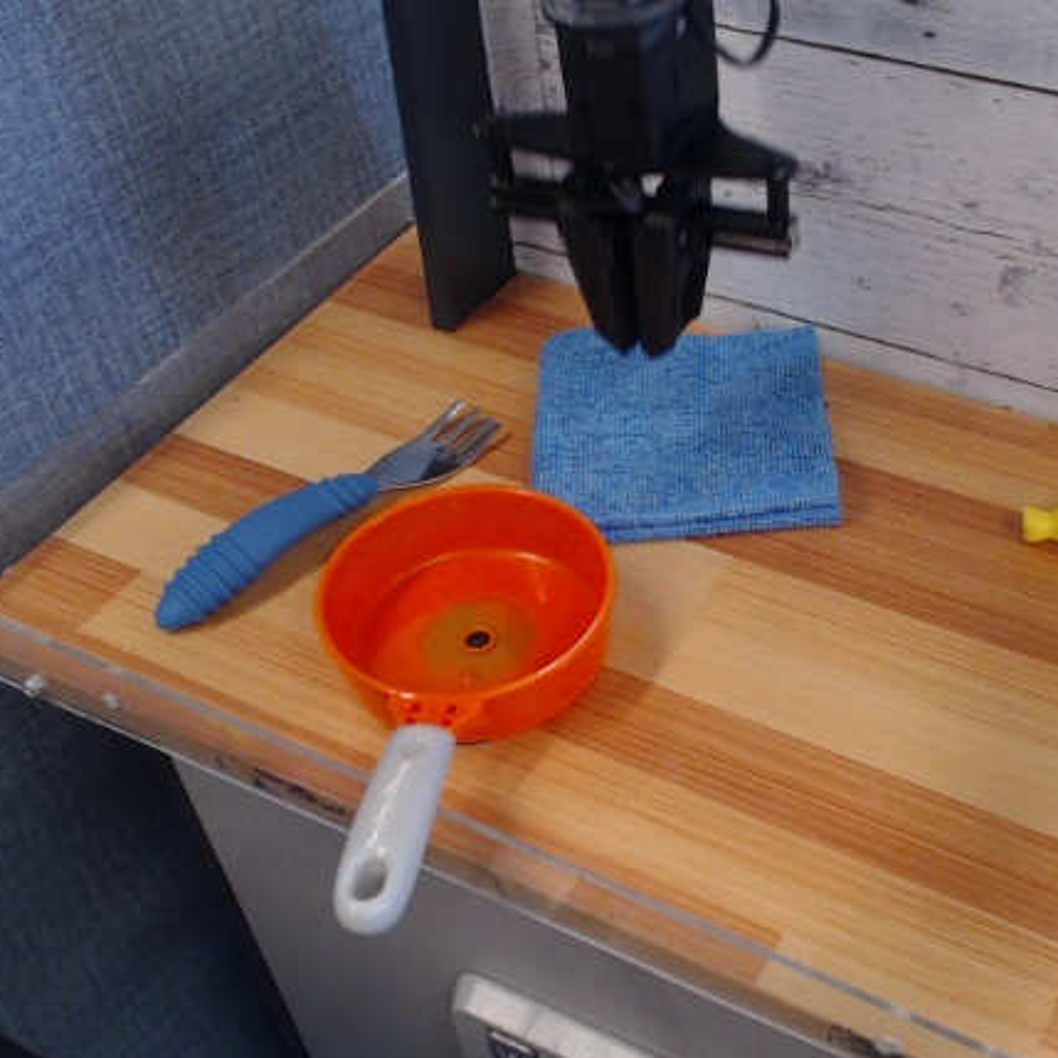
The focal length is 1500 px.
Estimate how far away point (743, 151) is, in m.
0.438
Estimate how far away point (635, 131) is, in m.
0.429
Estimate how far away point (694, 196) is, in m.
0.447
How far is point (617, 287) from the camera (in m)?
0.478
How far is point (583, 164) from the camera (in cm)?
44.4
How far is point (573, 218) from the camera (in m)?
0.455
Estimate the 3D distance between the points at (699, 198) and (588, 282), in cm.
4.6
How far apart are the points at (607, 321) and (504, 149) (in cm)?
6.1
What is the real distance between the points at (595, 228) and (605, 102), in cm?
4.1
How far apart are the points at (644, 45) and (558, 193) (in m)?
0.061
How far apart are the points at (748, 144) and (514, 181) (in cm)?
7.9
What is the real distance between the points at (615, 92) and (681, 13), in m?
0.028
